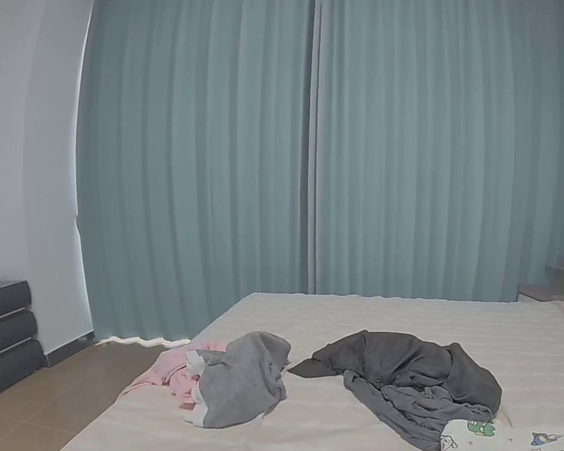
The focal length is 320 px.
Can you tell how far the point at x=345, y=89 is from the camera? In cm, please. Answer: 184.0 centimetres
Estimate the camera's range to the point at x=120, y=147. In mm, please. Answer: 2074 millimetres
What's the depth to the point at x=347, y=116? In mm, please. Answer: 1844 millimetres
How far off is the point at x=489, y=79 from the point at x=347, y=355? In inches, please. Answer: 76.0 inches
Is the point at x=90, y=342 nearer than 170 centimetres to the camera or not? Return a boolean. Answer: False
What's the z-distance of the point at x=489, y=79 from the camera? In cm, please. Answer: 169.2 centimetres
